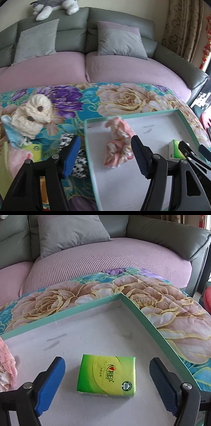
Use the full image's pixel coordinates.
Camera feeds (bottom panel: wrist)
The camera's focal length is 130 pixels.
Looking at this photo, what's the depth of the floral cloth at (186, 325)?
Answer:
7.5 in
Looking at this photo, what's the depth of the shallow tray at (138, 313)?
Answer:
8.0 in
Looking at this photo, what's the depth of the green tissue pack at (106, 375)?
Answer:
5.4 in
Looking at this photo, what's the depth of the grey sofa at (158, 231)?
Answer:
26.1 in
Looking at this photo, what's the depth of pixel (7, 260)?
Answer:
25.8 in
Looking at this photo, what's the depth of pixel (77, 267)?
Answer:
17.2 in
